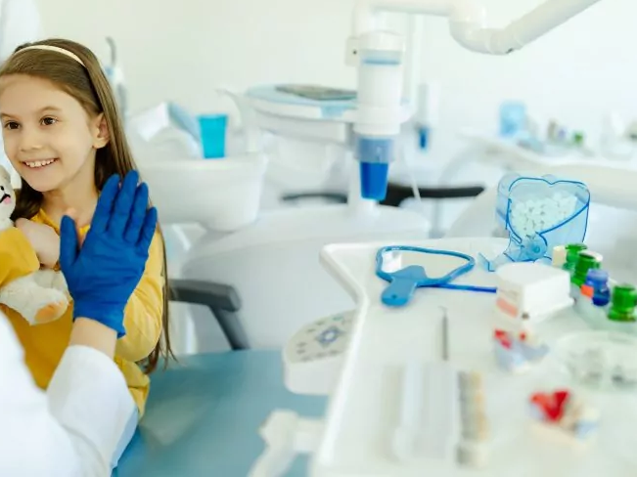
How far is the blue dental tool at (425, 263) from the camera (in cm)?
87.4
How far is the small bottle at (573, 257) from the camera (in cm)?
84.6
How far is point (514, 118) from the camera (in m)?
2.055
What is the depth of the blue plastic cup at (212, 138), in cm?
147.9
